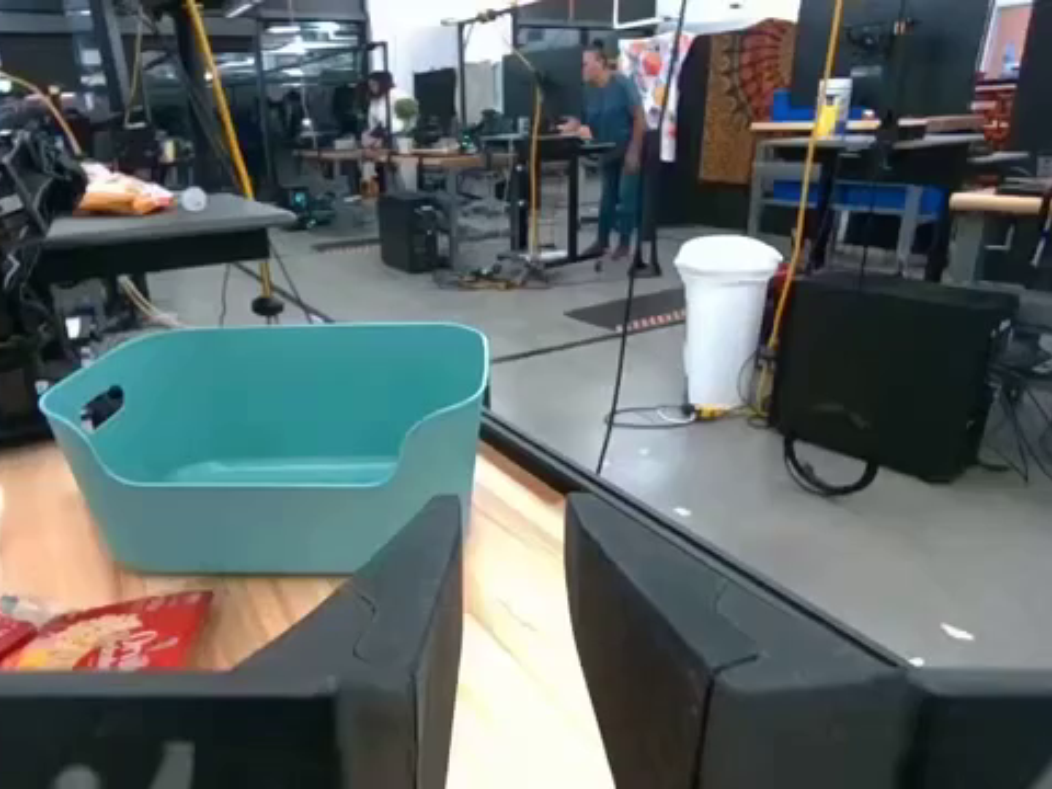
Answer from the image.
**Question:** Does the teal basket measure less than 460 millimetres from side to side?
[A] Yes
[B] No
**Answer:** [A] Yes

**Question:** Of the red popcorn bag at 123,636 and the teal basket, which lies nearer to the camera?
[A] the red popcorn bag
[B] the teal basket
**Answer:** [A] the red popcorn bag

